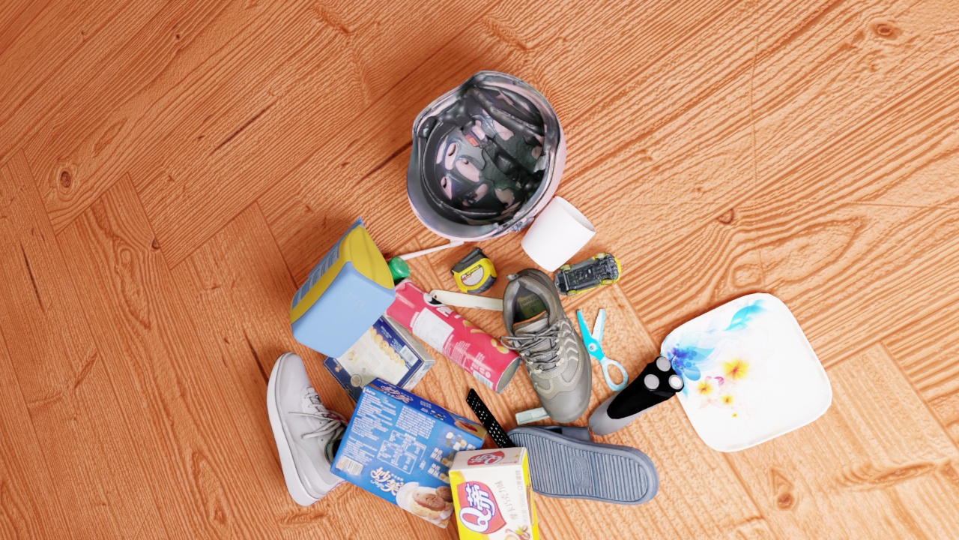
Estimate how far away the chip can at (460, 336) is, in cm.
109.6
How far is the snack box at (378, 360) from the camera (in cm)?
116.1
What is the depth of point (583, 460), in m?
0.95
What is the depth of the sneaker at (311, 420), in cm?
118.0
